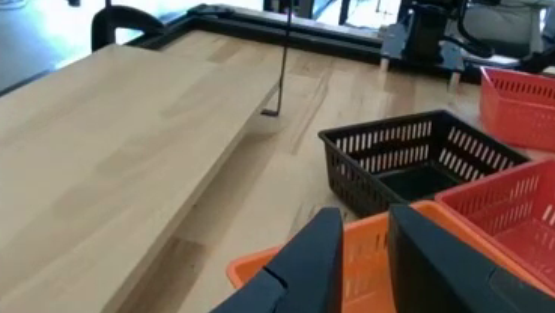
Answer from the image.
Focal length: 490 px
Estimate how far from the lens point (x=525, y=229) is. Approximately 0.414 m
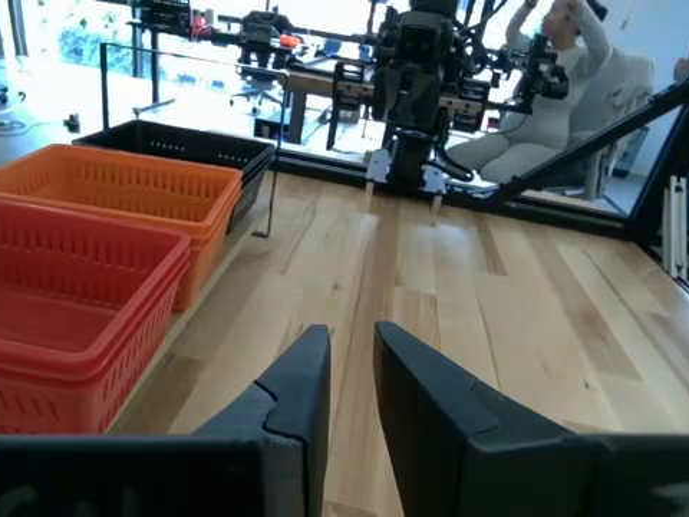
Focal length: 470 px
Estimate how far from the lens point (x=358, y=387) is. Approximately 0.366 m
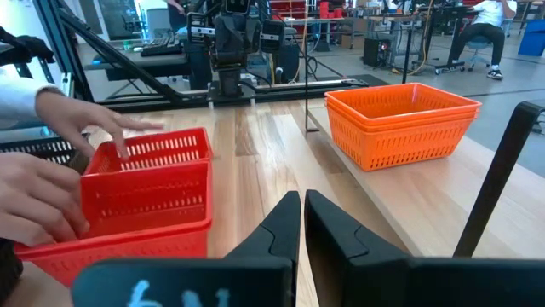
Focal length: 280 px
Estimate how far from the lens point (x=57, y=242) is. Approximately 0.228 m
